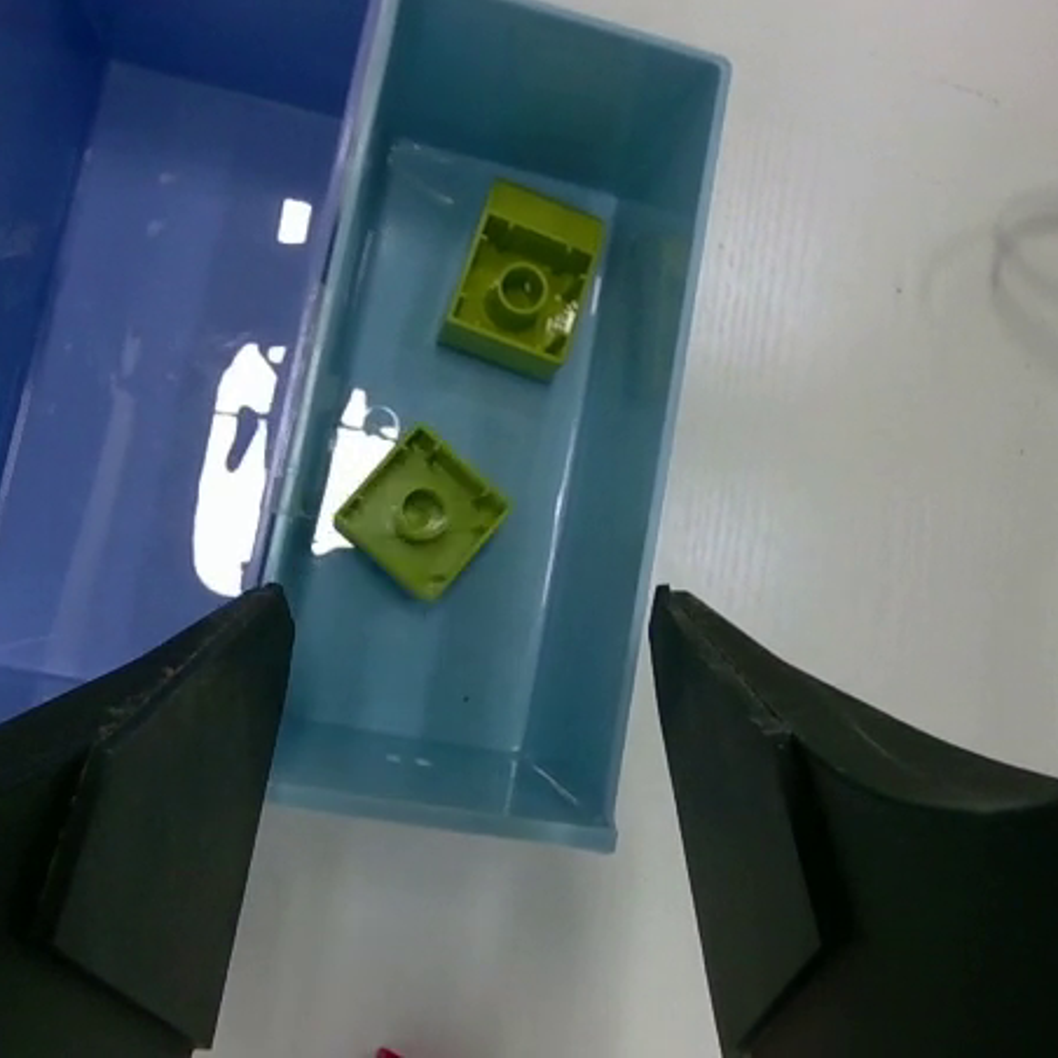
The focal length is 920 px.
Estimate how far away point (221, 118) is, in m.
0.241
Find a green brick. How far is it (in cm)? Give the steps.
Location: (532, 260)
Edge pixels: (496, 364), (556, 201)
Apparent span = √((556 - 496)² + (364 - 201)²) = 174 px
Physical span ≈ 4.4 cm
Depth = focal length × physical span / apparent span = 920 × 4.4 / 174 = 23.3 cm
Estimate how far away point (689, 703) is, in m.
0.122
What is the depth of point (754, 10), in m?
0.280
